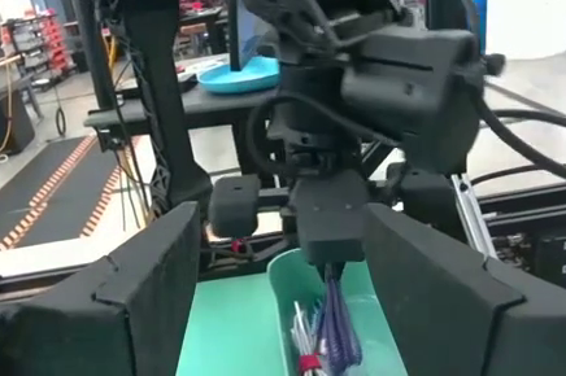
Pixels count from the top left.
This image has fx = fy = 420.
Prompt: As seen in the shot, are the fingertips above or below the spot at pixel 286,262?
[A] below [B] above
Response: B

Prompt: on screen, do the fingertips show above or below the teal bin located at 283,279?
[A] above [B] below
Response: A

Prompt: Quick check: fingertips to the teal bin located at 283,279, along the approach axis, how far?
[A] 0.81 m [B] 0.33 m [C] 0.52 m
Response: B

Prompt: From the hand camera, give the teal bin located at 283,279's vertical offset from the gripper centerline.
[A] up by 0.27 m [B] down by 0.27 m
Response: B

